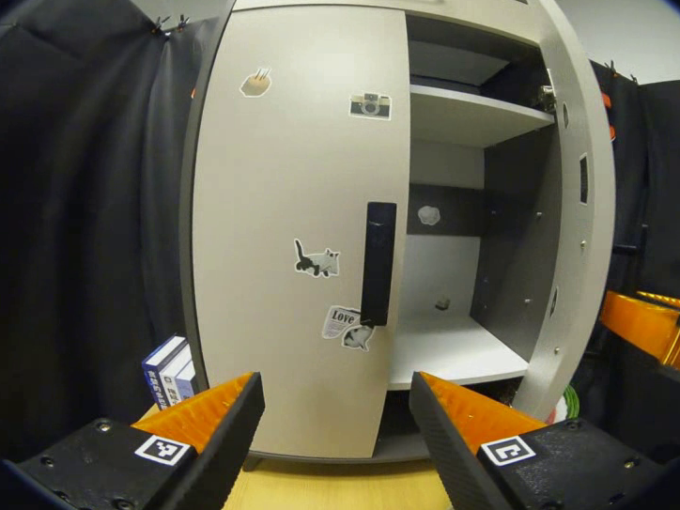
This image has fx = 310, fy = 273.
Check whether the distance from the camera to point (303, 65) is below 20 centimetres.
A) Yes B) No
B) No
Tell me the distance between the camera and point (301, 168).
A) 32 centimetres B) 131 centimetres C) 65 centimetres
A) 32 centimetres
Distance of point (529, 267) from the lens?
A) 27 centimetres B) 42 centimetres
B) 42 centimetres
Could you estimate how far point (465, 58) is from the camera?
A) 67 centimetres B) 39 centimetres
B) 39 centimetres
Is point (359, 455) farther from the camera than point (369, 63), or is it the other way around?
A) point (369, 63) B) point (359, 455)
B) point (359, 455)
